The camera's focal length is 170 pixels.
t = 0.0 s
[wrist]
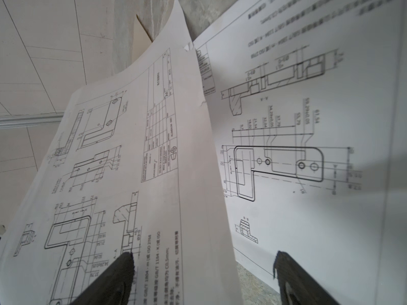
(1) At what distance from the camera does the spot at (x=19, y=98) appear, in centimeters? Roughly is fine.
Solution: about 60 cm
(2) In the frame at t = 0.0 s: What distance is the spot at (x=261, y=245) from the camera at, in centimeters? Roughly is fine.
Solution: about 15 cm
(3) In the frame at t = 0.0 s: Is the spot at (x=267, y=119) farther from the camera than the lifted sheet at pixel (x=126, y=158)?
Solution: no
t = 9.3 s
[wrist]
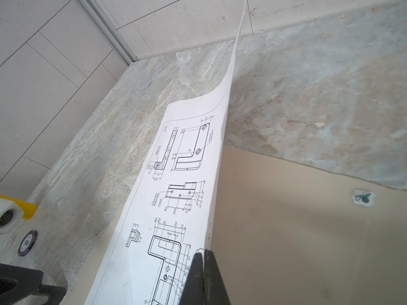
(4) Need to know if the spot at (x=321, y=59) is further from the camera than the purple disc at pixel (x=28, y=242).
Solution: no
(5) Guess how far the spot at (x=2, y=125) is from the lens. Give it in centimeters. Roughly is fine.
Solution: about 40 cm
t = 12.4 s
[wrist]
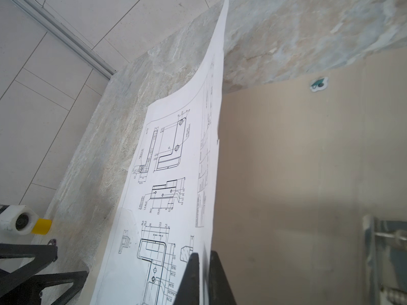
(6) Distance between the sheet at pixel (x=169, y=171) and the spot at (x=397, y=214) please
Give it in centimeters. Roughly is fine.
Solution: about 18 cm
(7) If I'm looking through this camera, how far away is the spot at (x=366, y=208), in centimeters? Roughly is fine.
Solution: about 9 cm
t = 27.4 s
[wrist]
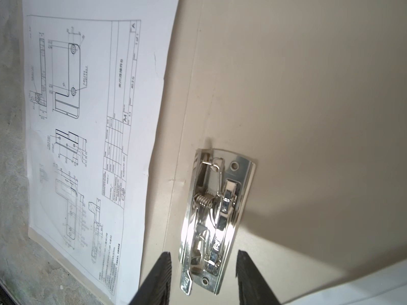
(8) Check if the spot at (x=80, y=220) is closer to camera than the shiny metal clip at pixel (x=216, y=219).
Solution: no
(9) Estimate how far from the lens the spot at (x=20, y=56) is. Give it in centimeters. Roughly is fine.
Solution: about 22 cm
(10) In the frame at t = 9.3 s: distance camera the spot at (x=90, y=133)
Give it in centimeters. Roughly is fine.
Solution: about 41 cm
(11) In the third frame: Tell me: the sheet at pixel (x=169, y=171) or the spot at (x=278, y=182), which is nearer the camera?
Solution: the spot at (x=278, y=182)
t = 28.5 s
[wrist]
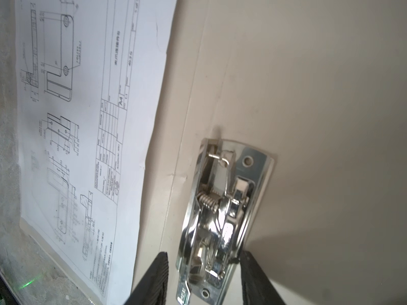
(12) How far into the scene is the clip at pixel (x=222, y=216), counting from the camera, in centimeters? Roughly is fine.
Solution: about 10 cm
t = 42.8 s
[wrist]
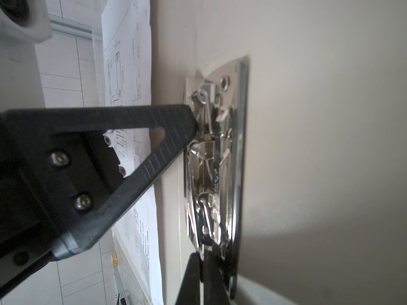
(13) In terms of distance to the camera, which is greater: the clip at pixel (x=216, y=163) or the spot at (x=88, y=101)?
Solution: the spot at (x=88, y=101)
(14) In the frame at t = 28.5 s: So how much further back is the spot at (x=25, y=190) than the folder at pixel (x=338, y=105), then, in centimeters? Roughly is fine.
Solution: about 16 cm
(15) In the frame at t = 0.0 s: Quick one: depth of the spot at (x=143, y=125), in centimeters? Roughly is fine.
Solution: about 16 cm
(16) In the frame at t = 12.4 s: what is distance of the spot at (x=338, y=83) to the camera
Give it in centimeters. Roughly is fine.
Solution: about 13 cm
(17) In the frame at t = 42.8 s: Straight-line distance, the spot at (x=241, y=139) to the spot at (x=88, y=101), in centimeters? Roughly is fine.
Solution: about 74 cm
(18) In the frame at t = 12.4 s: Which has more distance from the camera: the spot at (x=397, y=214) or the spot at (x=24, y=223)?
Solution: the spot at (x=24, y=223)
